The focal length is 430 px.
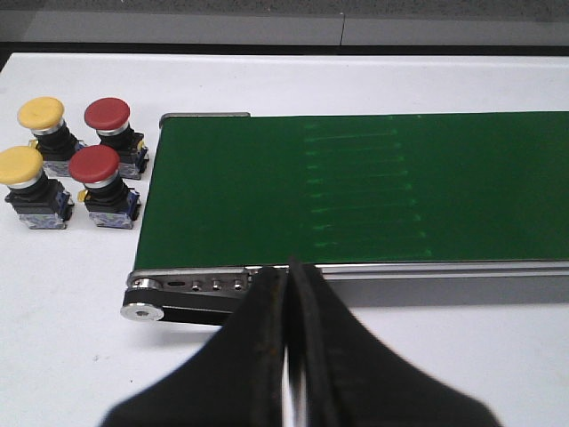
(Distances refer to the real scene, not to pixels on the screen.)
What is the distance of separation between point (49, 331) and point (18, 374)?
0.035 meters

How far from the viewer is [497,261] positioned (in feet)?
0.996

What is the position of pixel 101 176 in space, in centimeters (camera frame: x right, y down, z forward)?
(-14.2, -1.3, 33.9)

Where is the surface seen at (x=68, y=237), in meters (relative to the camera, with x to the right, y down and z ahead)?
(-0.194, 0.039, 0.391)

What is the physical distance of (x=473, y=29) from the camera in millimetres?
535

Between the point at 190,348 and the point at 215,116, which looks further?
the point at 215,116

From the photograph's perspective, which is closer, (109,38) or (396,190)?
(396,190)

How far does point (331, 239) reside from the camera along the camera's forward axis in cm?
31.3

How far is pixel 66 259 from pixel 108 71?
258 mm

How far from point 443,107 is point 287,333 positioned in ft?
1.481

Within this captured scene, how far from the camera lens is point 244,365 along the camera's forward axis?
0.069m

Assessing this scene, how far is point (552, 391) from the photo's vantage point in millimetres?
318

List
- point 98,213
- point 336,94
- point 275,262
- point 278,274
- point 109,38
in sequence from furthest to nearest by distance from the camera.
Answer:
point 109,38 → point 336,94 → point 98,213 → point 275,262 → point 278,274

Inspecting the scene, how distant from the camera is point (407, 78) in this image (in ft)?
1.745

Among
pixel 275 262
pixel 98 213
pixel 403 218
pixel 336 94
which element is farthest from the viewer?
pixel 336 94

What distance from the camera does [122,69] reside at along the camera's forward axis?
535mm

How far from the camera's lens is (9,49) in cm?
55.6

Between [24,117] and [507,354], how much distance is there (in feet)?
1.428

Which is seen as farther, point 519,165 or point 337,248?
point 519,165

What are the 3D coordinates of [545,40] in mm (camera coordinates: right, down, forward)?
(326, -192, 551)

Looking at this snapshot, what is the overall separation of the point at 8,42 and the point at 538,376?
669 mm

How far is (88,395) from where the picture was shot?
31.3 centimetres

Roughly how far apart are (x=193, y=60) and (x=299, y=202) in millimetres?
305
